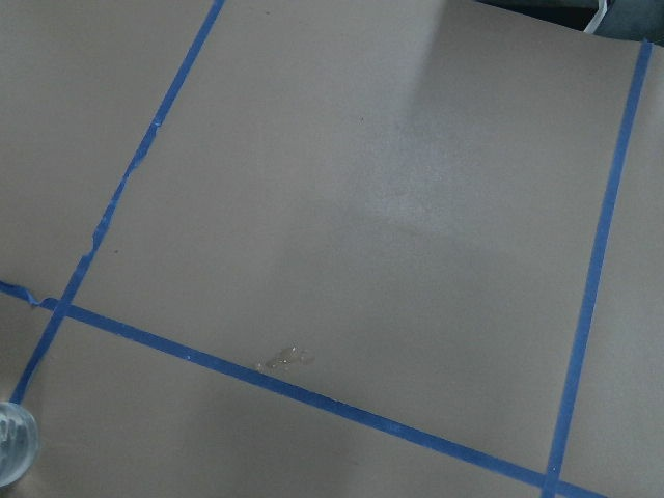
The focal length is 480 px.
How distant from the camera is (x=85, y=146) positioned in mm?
428

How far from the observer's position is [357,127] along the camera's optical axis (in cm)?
43.3

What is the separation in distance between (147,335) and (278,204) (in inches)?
5.90

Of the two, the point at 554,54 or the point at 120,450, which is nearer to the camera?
the point at 120,450

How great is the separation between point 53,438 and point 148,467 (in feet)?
0.253

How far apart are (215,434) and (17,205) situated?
10.22 inches

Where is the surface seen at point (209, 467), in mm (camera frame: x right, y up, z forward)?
(-92, -163, 356)

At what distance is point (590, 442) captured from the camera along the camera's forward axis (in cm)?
36.2

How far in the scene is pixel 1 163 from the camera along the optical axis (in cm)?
42.4

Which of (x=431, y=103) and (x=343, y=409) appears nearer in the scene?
(x=343, y=409)

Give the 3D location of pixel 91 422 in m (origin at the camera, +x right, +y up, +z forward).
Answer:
(-0.184, -0.133, 0.364)

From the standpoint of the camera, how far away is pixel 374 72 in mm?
449

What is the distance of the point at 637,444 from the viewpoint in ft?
1.186

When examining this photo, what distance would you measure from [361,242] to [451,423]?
0.159m

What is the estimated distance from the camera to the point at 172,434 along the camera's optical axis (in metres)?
0.362

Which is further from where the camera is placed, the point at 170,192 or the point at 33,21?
the point at 33,21

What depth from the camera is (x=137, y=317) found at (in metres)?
0.386

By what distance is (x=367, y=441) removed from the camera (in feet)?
1.185

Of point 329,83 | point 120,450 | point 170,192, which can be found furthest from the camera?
point 329,83

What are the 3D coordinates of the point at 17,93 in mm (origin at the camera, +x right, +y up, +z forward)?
(-293, 143, 443)

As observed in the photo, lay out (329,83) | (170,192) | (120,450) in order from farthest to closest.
(329,83) > (170,192) > (120,450)

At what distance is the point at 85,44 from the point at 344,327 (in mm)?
365

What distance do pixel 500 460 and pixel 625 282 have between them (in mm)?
178
